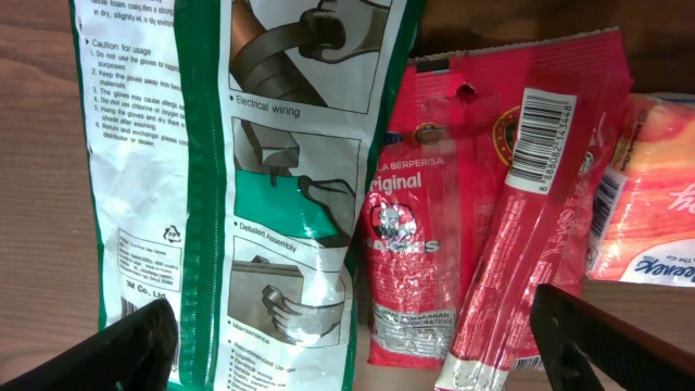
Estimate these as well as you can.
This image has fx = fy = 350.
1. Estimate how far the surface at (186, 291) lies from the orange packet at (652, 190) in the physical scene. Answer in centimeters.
18.9 cm.
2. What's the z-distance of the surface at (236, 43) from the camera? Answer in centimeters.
11.1 cm.
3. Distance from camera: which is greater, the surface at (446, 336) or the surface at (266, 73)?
The surface at (446, 336).
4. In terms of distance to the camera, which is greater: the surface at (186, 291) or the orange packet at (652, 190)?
The surface at (186, 291).
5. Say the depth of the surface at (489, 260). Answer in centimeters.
13.6 cm.
